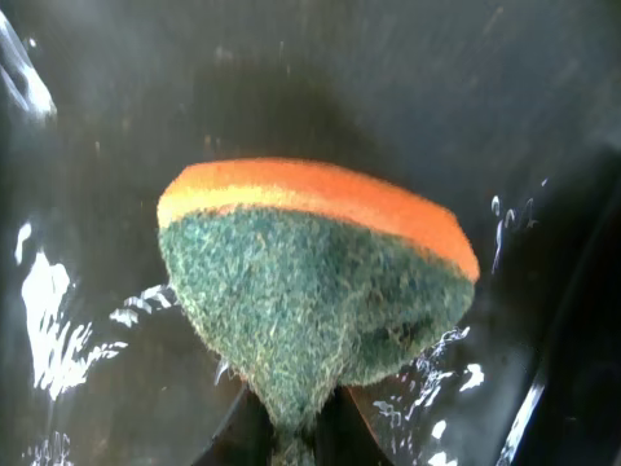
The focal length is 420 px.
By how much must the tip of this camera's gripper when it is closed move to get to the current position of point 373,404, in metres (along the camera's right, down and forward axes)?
(0.024, 0.020, 0.038)

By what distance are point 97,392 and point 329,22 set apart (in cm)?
12.9

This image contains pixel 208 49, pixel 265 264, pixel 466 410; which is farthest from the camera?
pixel 466 410

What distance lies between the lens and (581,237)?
123mm

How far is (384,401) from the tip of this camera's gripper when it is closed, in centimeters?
5.1

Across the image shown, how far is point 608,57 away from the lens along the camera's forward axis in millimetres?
112

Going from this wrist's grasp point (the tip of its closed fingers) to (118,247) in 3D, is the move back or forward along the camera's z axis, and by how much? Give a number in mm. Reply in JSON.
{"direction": "forward", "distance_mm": 24}

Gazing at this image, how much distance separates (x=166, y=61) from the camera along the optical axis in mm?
108

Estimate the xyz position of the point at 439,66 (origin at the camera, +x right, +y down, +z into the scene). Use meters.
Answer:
(0.034, -0.044, 0.111)

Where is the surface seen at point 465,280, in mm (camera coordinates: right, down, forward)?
(31, 9, 84)

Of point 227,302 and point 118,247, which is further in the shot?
point 118,247

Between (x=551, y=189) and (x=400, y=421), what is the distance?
8.4 centimetres

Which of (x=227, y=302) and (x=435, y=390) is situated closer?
(x=227, y=302)

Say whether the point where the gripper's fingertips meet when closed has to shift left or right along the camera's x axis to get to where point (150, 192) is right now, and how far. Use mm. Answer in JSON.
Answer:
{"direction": "left", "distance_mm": 41}

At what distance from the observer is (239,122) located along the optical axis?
11.3 cm

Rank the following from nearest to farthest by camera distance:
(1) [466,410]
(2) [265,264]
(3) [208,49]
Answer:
(2) [265,264] → (3) [208,49] → (1) [466,410]

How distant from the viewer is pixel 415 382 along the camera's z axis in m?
0.132

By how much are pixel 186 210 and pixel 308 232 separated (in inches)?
0.93

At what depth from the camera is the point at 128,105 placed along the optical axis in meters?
0.110

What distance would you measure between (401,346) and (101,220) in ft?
0.288

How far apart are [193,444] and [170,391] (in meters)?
0.021

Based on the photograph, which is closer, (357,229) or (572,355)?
(357,229)

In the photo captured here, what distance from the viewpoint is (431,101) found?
0.113 m

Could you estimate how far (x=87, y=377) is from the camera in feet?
0.421

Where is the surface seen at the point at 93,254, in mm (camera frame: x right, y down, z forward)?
(-63, 6, 119)

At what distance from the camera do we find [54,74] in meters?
0.106

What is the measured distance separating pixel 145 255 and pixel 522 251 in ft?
0.360
